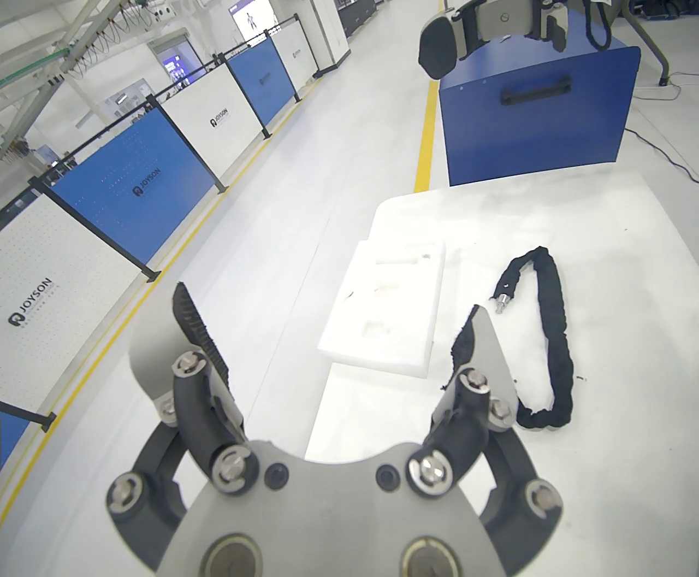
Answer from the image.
Query: How far does the camera sit from pixel <250, 157> in metres?
Result: about 3.75 m
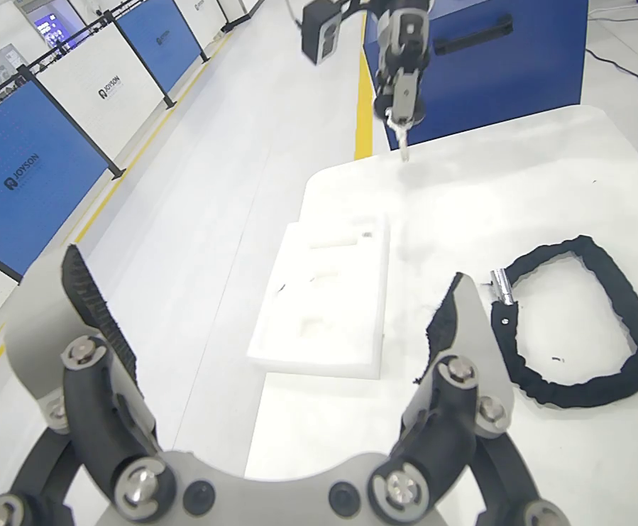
Query: How far does the camera sit from pixel <144, 133> in metres?
Result: about 3.67 m
